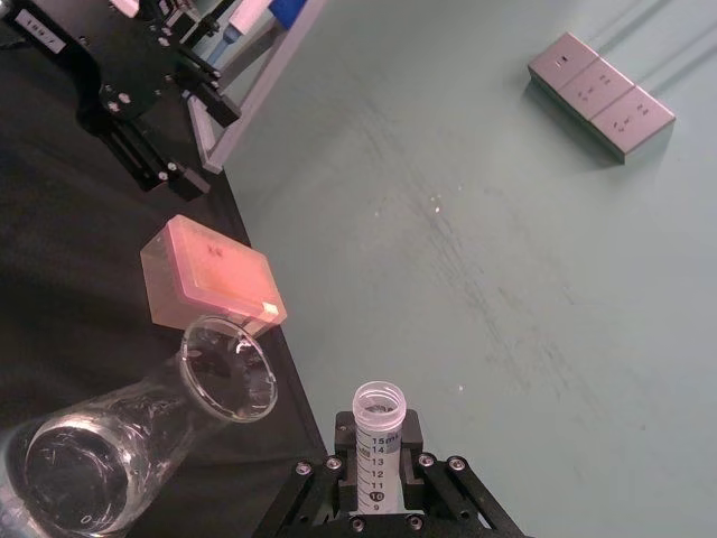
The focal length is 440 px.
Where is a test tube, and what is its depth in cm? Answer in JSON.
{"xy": [379, 439], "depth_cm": 14.1}
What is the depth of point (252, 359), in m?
0.187
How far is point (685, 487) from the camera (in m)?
0.559
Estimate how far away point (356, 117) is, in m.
1.005
